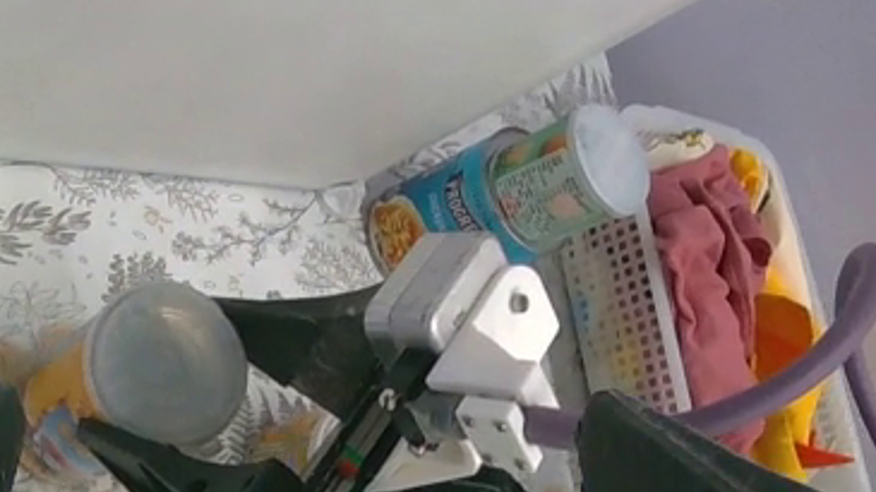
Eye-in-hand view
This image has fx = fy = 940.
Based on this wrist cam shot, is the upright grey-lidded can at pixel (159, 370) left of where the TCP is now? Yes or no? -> Yes
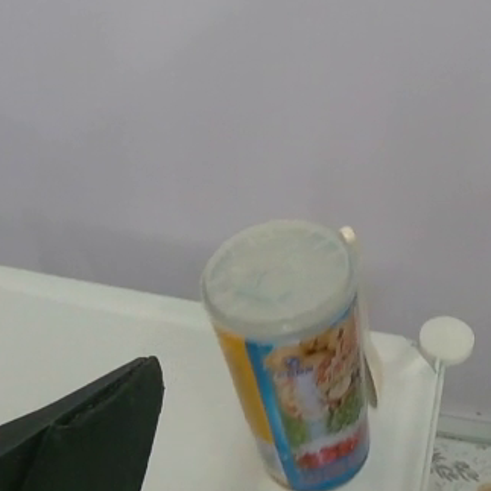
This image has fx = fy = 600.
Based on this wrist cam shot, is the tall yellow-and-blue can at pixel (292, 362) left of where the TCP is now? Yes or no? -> Yes
